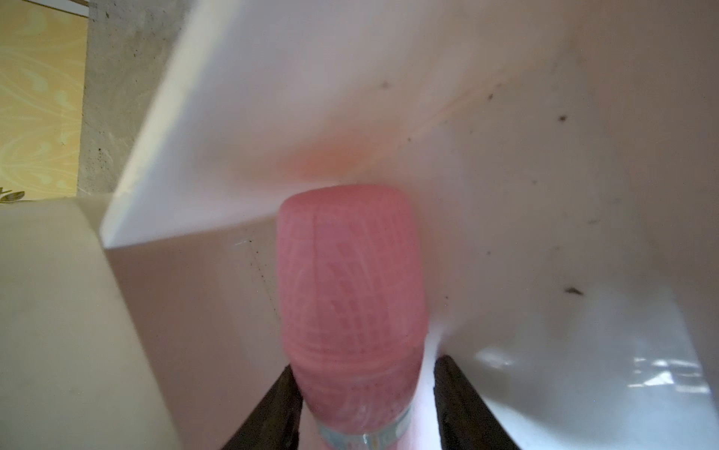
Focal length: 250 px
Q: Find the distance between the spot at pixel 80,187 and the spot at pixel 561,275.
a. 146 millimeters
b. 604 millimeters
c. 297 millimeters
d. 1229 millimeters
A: b
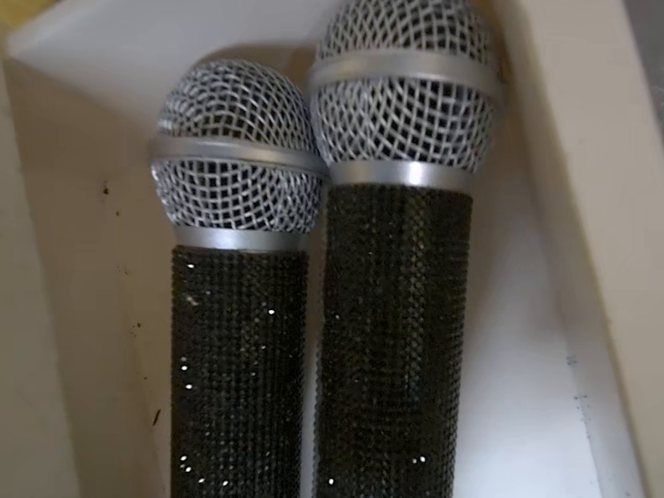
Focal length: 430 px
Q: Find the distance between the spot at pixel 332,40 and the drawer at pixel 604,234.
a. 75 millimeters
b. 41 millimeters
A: a
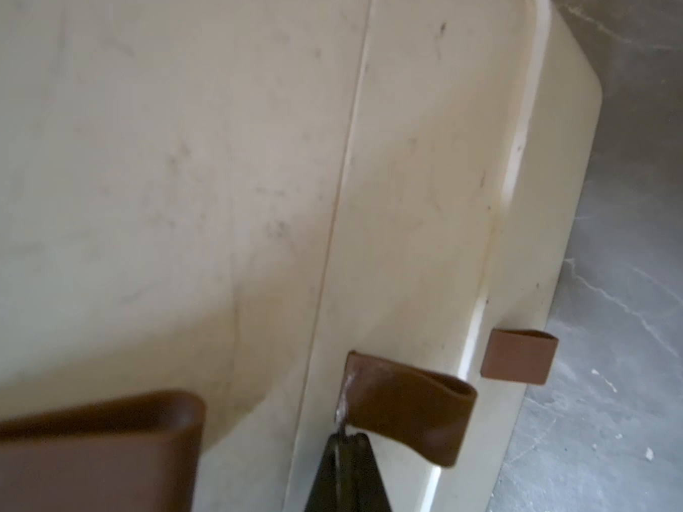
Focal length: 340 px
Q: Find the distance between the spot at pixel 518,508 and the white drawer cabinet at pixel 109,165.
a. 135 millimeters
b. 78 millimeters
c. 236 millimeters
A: c
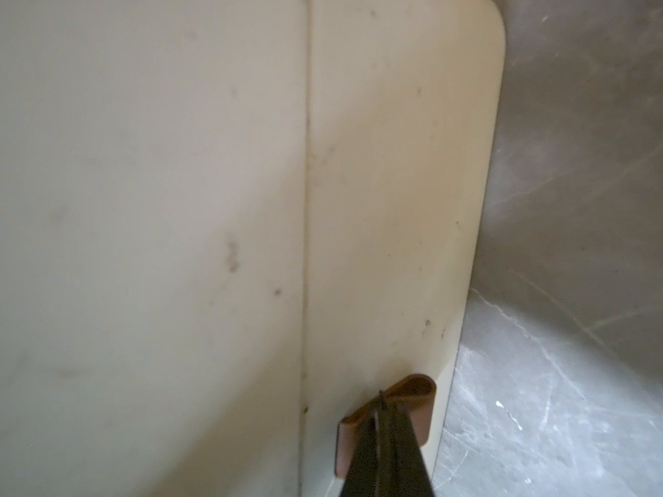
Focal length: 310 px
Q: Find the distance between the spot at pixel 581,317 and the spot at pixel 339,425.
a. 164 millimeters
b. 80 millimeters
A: b
